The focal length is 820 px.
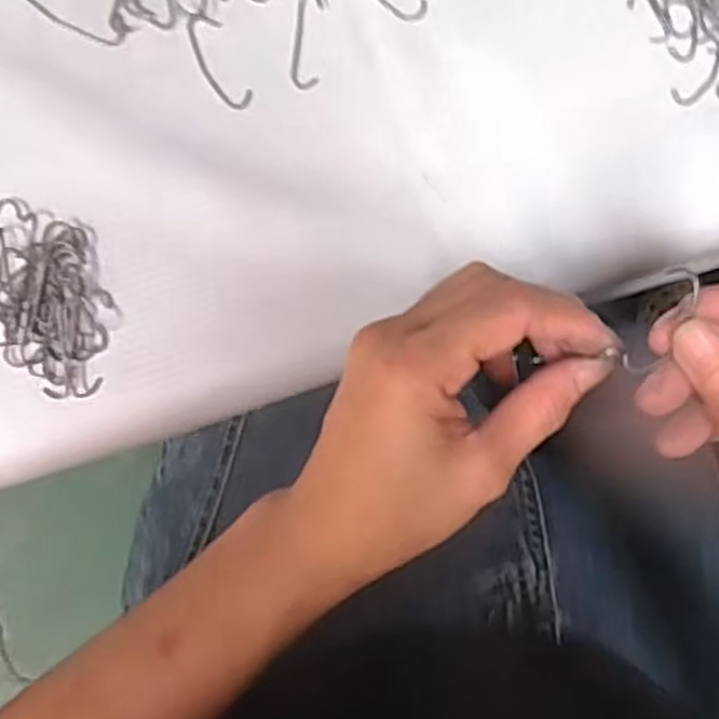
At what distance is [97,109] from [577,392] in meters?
0.221

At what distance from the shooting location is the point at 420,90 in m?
0.338

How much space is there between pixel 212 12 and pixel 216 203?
78 millimetres

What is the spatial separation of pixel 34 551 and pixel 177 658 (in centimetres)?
89.4

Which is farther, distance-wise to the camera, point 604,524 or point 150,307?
point 604,524

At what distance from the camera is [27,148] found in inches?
13.22

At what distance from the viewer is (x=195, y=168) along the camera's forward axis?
0.340 meters

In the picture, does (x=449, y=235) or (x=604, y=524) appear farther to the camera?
(x=604, y=524)

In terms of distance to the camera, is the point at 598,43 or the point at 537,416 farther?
the point at 598,43

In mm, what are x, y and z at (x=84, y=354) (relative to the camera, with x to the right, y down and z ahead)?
(-108, -2, 336)

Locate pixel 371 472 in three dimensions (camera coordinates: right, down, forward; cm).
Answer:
(0.4, 3.5, 25.7)

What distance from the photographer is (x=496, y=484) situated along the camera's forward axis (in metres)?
0.263

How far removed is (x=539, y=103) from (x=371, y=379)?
0.516 feet

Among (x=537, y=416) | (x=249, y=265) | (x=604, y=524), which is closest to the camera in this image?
(x=537, y=416)

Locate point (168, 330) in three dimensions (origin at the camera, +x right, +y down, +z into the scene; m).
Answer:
(-0.076, -0.012, 0.338)

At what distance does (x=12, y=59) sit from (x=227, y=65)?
84mm

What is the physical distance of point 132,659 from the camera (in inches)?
10.68

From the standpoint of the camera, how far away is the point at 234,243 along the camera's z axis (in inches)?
13.26

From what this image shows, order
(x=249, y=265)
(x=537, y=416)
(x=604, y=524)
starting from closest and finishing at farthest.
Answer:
(x=537, y=416)
(x=249, y=265)
(x=604, y=524)

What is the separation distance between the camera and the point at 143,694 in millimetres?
266

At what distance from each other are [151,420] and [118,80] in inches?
5.44

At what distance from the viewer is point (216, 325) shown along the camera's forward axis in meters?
0.336

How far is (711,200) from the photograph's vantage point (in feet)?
1.094
